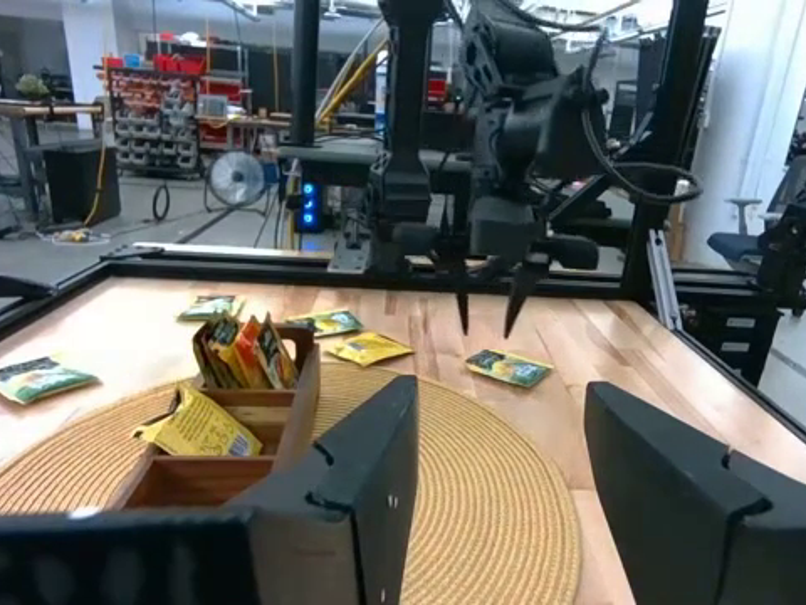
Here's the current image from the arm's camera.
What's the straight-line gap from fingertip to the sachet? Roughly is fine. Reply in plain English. approx 17 in
